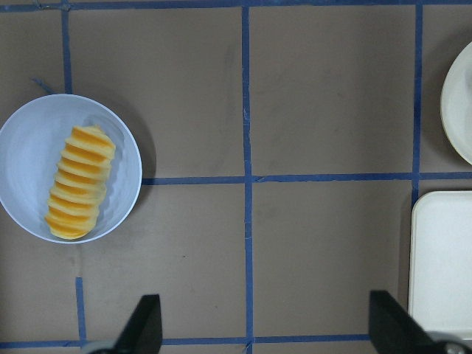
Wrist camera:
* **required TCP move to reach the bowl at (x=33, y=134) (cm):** left: 29.5, then up: 8.1, then forward: 32.2
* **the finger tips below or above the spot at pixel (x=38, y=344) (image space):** above
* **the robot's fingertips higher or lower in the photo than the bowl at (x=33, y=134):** lower
